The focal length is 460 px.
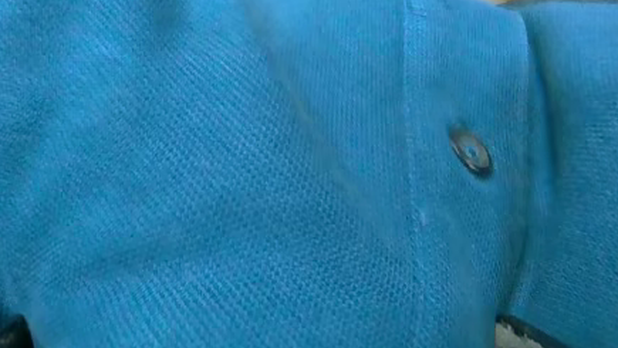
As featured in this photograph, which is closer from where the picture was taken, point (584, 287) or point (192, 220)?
point (192, 220)

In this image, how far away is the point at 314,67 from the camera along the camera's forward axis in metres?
0.10

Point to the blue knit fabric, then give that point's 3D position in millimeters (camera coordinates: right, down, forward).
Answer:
(237,175), at (-12, 0, 77)

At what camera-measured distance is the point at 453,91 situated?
0.353 ft

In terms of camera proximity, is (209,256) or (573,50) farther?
(573,50)

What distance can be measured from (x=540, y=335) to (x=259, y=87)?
2.67 inches

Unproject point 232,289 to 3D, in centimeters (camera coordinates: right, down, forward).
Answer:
(-1.2, 1.8, 7.0)

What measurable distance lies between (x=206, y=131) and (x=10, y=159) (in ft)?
0.13

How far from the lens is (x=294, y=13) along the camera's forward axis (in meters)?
0.11

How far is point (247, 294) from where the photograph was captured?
0.231ft

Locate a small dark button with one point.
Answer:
[469, 152]

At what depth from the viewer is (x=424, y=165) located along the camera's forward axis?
0.10 meters

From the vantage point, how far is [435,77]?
107mm

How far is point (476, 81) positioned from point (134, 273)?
87 millimetres

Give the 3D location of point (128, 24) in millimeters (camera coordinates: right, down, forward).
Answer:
(-35, -29, 87)

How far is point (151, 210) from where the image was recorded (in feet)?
0.24

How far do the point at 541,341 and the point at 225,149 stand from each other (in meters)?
0.07

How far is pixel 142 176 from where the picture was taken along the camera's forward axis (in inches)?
3.02
